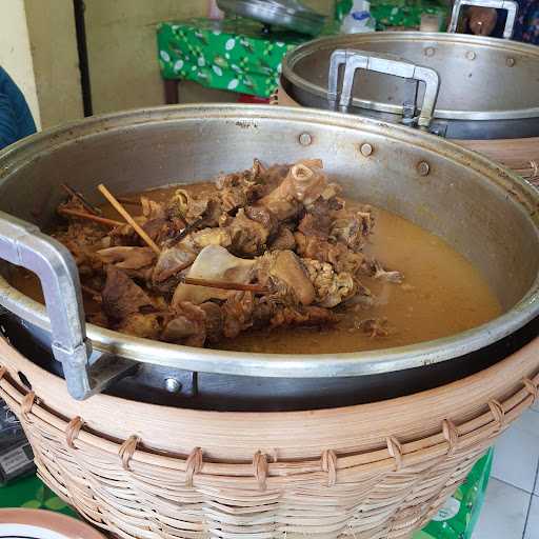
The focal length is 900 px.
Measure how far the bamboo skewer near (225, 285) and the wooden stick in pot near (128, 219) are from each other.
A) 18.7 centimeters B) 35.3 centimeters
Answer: A
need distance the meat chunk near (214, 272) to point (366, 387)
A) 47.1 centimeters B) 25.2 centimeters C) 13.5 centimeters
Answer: B
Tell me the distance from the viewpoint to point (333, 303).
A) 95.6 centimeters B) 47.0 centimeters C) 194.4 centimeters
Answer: A
